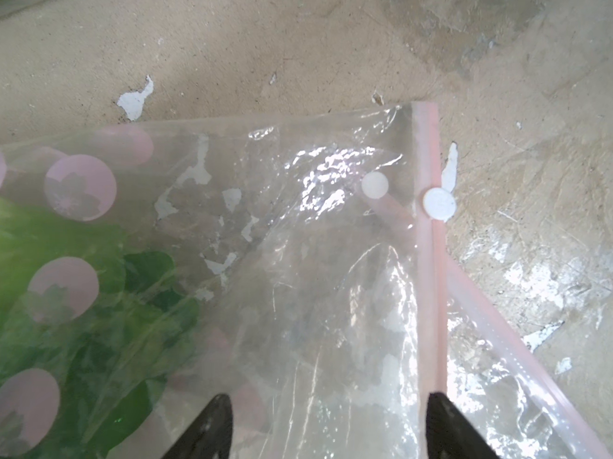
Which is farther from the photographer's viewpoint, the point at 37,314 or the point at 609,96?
the point at 609,96

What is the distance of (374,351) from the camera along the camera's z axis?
188 mm

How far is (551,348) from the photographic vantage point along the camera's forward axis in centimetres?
16.6

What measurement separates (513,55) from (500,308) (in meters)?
0.141

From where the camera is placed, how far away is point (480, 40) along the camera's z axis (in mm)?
183

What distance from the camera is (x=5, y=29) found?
25.8 centimetres

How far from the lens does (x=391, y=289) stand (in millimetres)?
187

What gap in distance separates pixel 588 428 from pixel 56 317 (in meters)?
0.268

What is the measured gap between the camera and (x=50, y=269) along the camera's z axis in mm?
135

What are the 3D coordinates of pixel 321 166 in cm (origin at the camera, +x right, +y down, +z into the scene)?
(1.0, -3.8, 20.0)

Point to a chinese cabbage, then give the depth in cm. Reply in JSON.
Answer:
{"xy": [9, 309], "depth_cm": 12.9}

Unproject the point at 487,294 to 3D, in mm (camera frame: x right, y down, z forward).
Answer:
(107, 36, 175)

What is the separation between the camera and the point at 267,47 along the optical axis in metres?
0.212

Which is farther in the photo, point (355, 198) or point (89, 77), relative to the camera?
point (89, 77)

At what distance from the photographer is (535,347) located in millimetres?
168

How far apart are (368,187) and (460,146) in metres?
0.060

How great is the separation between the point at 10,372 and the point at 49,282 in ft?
0.105
